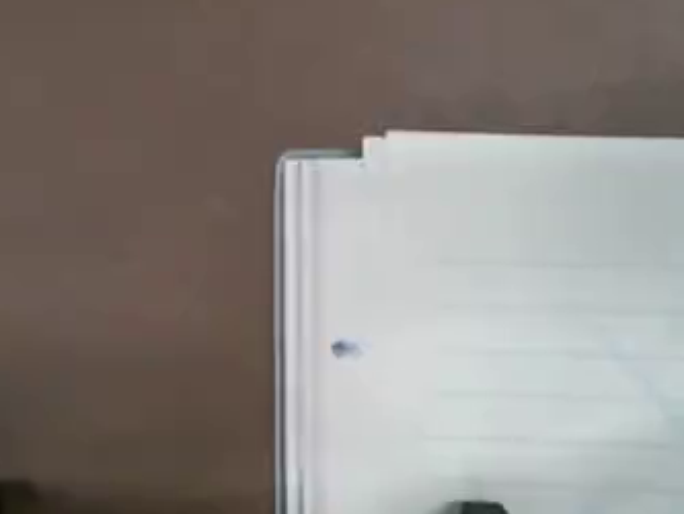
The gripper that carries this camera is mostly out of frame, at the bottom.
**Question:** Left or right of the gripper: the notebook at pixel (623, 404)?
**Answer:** right

